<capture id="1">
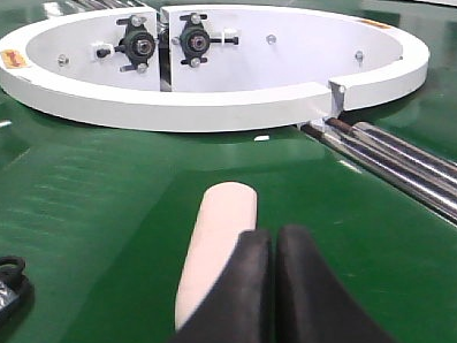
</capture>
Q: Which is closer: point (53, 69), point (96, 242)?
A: point (96, 242)
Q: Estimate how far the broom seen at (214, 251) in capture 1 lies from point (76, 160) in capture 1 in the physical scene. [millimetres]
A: 280 millimeters
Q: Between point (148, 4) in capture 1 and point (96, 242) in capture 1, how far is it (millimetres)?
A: 1038 millimeters
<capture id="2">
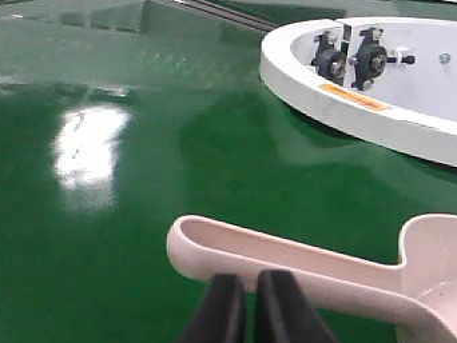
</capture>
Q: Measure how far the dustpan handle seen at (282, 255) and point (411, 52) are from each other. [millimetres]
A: 885 millimeters
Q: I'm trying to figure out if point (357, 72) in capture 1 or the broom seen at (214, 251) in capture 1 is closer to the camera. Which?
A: the broom seen at (214, 251) in capture 1
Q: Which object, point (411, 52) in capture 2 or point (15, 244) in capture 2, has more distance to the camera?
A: point (411, 52) in capture 2
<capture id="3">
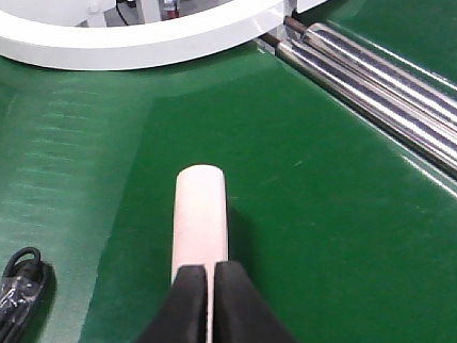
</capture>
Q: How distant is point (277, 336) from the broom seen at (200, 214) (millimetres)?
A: 290 millimeters
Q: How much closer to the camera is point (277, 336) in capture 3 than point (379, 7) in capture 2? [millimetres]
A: 1401 millimeters
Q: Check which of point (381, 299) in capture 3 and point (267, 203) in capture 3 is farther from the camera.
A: point (267, 203) in capture 3
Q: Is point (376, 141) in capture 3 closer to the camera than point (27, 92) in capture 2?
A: yes
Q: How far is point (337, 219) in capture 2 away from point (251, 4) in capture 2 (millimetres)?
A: 902 millimeters
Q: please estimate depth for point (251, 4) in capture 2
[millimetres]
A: 1331 millimeters
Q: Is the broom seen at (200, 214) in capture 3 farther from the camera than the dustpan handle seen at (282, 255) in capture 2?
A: yes
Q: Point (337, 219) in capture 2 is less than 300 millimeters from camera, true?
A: no
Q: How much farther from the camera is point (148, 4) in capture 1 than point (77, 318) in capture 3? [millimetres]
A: 981 millimeters
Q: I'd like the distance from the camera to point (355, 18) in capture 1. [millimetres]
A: 1037 millimeters
